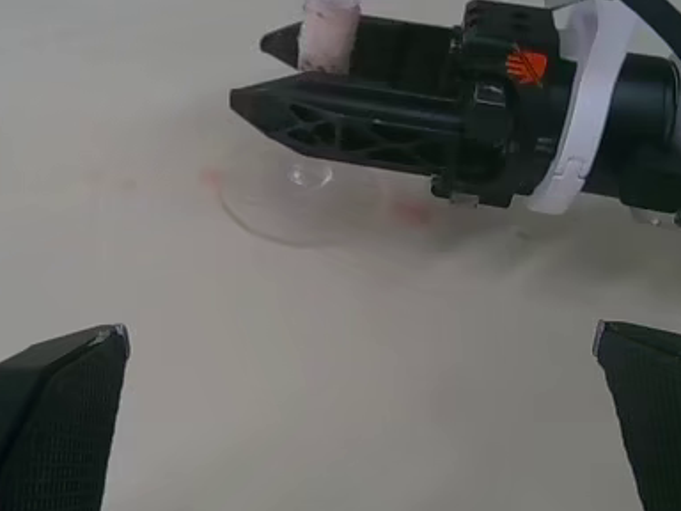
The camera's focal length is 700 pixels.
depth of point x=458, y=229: 0.276 metres.
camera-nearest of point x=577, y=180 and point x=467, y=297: Point x=577, y=180.
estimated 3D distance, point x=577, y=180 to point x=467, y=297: 0.057 metres.
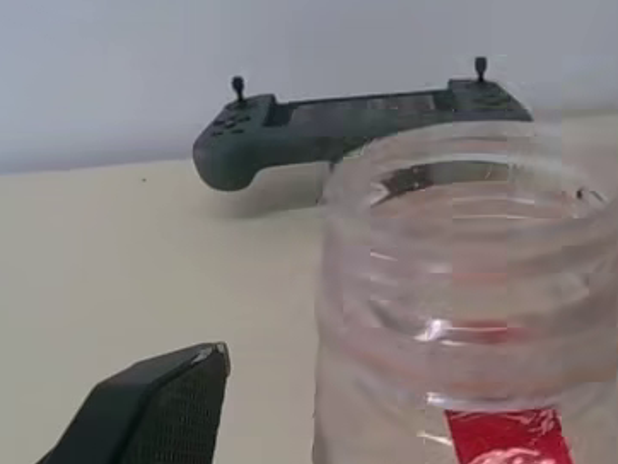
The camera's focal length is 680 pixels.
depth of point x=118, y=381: 0.083 metres.
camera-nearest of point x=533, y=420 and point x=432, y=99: Point x=533, y=420.
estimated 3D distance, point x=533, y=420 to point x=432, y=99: 0.390 metres.
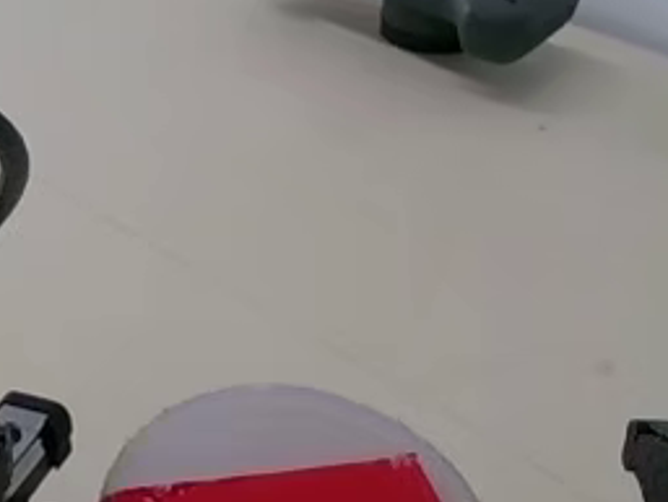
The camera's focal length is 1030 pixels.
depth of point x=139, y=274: 0.440 metres.
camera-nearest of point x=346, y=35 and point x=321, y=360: Point x=321, y=360.
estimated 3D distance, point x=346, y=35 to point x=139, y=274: 0.296 metres.
